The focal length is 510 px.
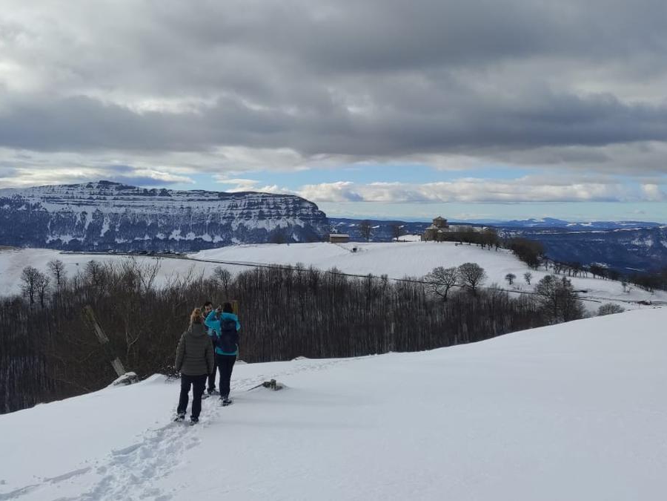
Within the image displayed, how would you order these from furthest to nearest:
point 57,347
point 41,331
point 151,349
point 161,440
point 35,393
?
1. point 41,331
2. point 35,393
3. point 57,347
4. point 151,349
5. point 161,440

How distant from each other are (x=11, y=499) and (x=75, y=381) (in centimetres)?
2816

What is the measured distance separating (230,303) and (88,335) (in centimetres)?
2298

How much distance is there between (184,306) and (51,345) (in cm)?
2246

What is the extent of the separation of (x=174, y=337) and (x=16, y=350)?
6216 cm

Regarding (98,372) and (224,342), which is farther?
(98,372)

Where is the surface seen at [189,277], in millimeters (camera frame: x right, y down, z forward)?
(-13360, 2456, 47746)

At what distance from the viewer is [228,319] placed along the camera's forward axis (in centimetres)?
1271

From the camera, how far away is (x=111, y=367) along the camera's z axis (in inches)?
1209

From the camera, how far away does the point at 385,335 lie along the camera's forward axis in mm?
79741

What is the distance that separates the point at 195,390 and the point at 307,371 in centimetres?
744

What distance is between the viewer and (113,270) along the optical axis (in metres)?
38.2

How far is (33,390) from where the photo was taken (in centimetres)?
6772

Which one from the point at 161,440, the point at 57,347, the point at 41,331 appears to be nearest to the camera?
the point at 161,440

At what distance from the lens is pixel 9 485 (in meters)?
7.40

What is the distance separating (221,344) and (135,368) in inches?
757

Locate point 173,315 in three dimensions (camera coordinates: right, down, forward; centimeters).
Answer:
(-971, 394, 3118)

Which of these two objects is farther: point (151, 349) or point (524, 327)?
point (524, 327)

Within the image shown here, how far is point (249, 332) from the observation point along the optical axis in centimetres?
7269

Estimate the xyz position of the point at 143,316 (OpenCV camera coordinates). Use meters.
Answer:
(-11.80, 4.09, 32.04)

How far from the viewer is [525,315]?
258ft

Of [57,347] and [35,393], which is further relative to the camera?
[35,393]

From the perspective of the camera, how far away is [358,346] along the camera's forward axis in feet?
250
